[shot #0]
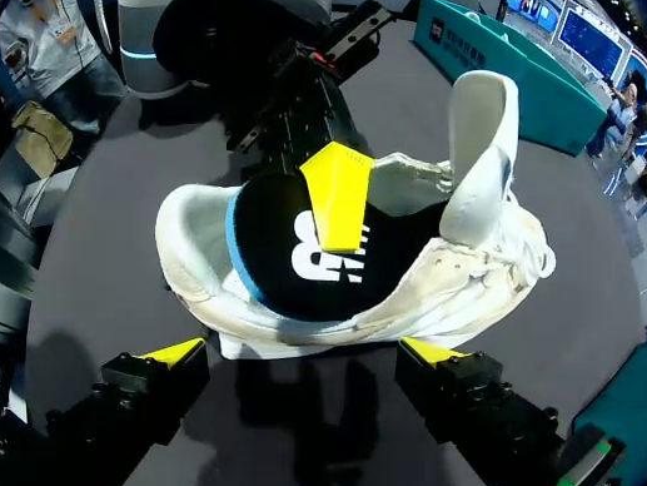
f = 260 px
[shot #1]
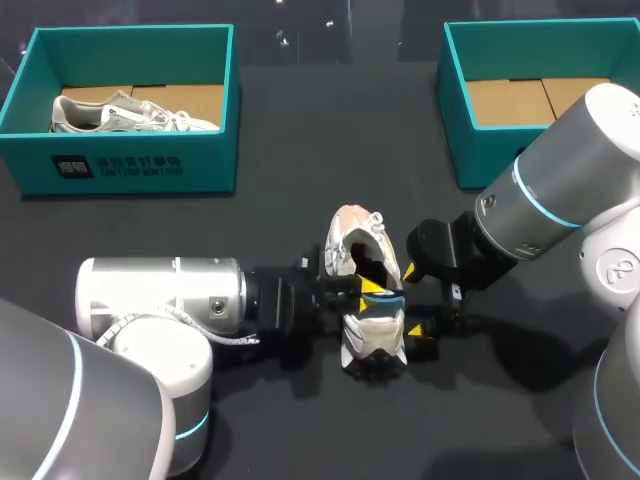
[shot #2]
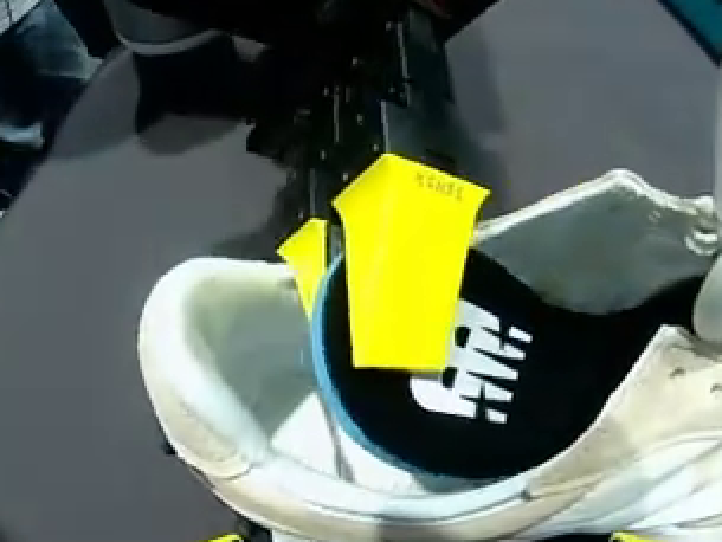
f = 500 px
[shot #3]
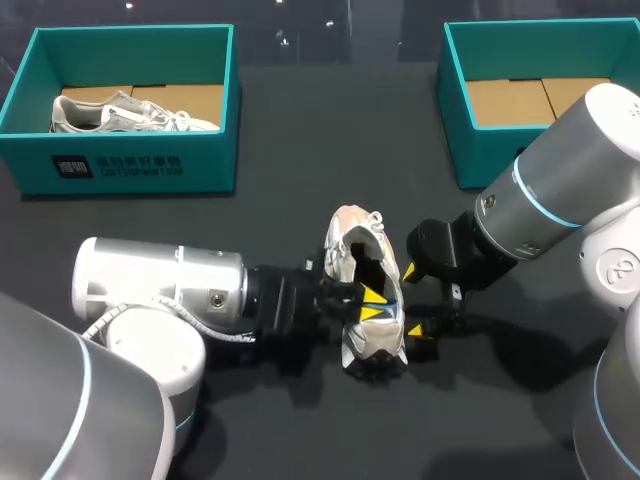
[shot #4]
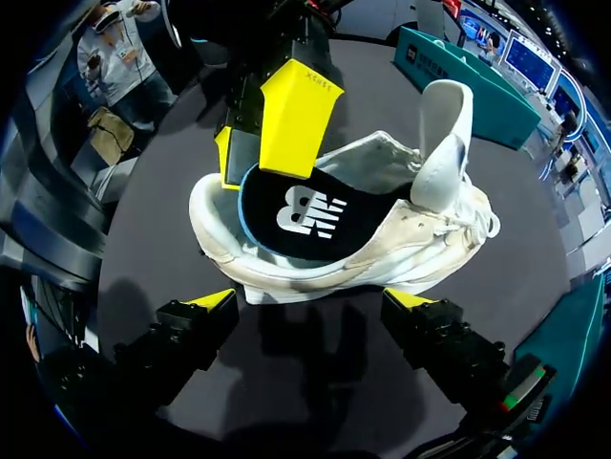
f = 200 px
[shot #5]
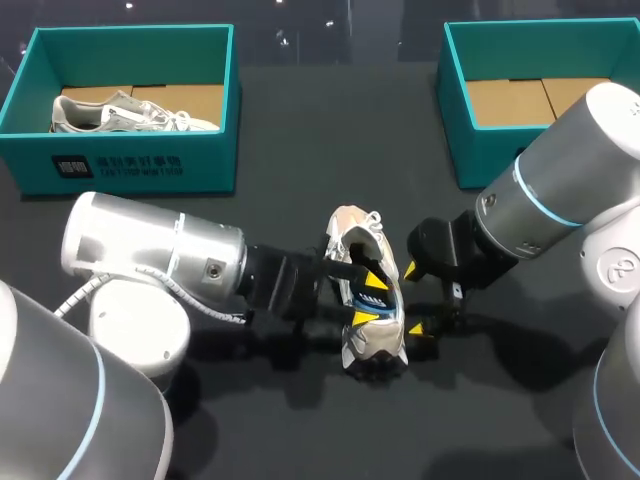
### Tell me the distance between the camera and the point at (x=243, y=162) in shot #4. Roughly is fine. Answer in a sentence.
I'd estimate 103 mm.

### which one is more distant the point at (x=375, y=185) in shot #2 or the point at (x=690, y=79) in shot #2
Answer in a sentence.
It's the point at (x=690, y=79) in shot #2.

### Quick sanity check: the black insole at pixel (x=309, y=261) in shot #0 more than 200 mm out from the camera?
no

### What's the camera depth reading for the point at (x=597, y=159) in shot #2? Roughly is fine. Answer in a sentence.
That's 278 mm.

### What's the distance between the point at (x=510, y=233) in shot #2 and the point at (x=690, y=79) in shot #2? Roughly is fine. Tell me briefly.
Roughly 354 mm in a straight line.

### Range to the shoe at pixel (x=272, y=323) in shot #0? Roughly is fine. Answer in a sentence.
Its depth is about 105 mm.

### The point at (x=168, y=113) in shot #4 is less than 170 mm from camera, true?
no

